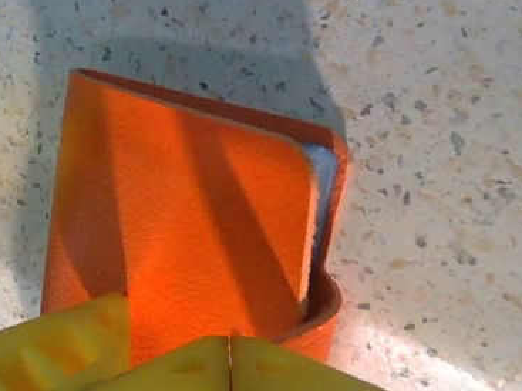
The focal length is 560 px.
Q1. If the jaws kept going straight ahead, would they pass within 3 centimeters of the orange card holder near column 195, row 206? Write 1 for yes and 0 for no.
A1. 1

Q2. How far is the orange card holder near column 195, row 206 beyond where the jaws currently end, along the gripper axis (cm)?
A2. 3

